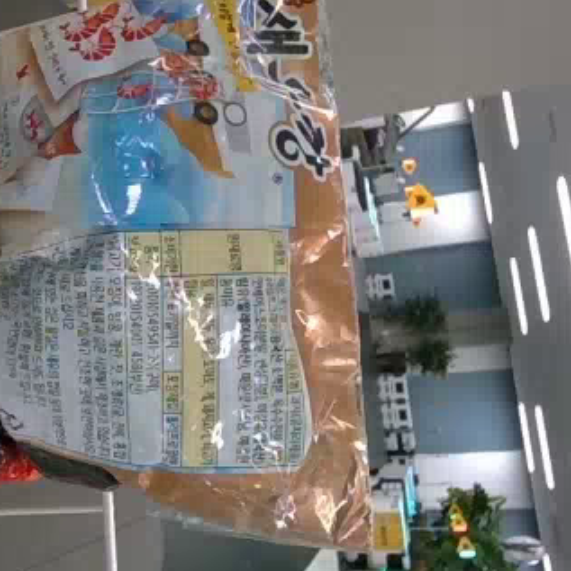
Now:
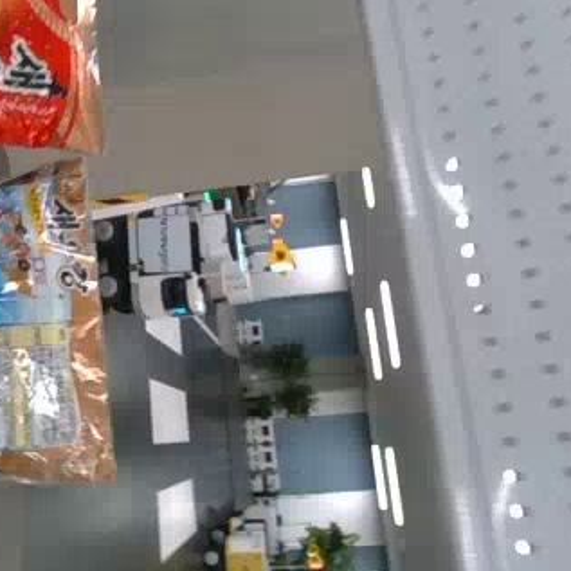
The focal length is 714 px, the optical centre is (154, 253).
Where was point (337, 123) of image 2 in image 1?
[504, 29]
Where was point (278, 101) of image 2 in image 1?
[433, 7]
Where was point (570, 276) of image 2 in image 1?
out of view
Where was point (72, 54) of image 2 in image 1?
out of view
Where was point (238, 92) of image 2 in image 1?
out of view
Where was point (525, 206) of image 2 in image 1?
out of view
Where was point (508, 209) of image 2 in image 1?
out of view
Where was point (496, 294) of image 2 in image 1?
out of view
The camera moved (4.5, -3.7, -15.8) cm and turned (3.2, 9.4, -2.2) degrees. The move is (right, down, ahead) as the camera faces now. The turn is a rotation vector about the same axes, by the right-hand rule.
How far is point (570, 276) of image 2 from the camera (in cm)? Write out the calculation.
In image 1: out of view, so can't triangulate
Estimated depth: about 35.4 cm
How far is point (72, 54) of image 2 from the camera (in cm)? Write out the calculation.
In image 1: out of view, so can't triangulate
Estimated depth: about 42.0 cm
